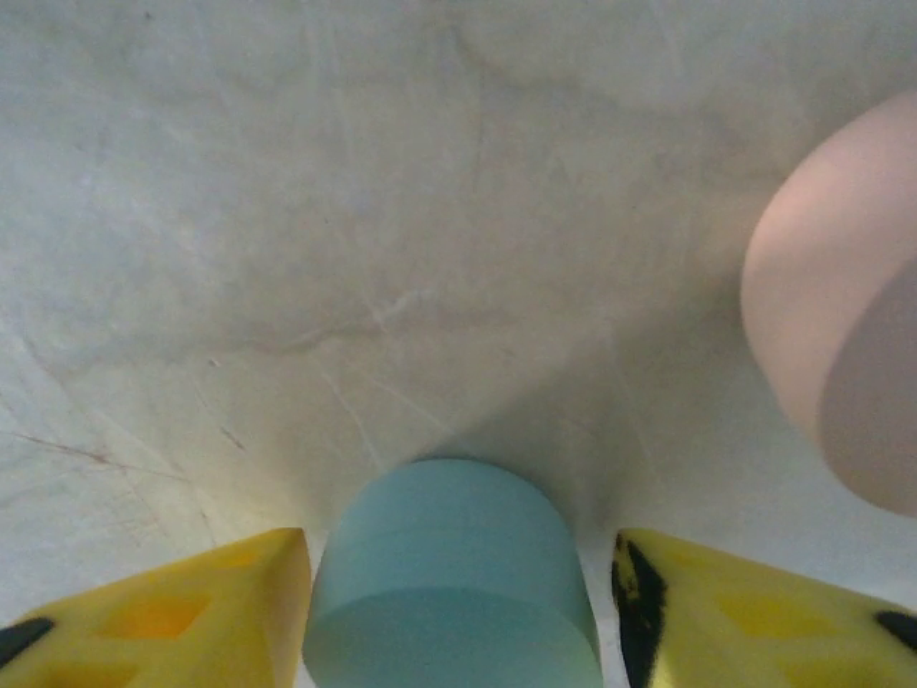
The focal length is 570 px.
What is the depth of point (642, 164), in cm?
6.0
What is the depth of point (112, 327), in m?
0.07
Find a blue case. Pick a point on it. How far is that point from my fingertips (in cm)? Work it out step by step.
Where the fingertips would meet: pixel (460, 558), depth ≈ 9.3 cm
Blue case: pixel (452, 552), depth ≈ 6.8 cm
Ahead = object depth - fingertip depth = 6.8 - 9.3 = -2.5 cm
Right of the fingertips ≈ -0.1 cm
Down from the fingertips ≈ -1.0 cm
Straight-line distance = √(ahead² + right² + down²) = √((-2.5)² + (-0.1)² + (-1.0)²) = 2.7 cm
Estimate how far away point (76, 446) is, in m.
0.09
